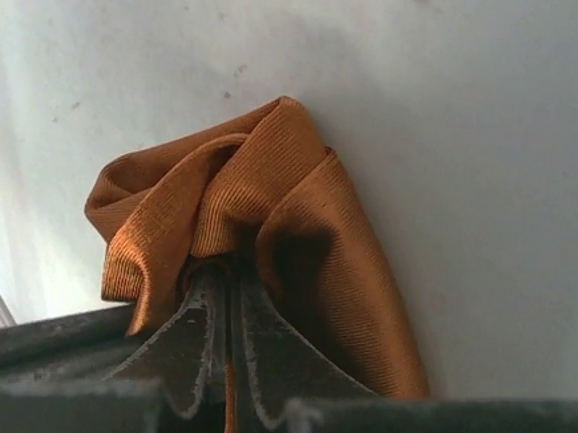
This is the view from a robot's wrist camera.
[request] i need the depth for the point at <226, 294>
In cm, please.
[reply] ~12.2 centimeters
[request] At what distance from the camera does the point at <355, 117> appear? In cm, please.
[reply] ~11.4 centimeters
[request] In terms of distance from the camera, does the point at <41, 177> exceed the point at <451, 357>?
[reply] yes
